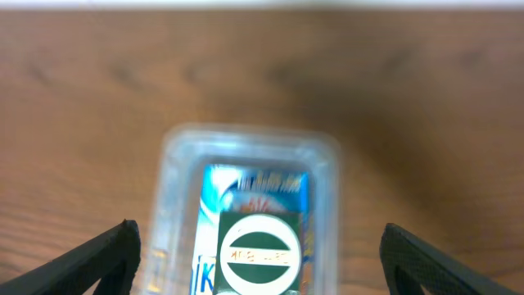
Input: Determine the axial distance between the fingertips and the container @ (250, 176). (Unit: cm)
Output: 16.1 centimetres from the fingertips.
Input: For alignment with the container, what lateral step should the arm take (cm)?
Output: Around 1.1 centimetres to the left.
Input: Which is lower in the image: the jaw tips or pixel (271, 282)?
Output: Pixel (271, 282) is lower in the image.
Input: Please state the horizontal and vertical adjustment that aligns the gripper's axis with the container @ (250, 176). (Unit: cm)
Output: Go 1.1 centimetres to the left and 6.9 centimetres down.
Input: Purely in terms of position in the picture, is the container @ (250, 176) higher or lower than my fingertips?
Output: In the picture, the container @ (250, 176) appears higher than the fingertips.
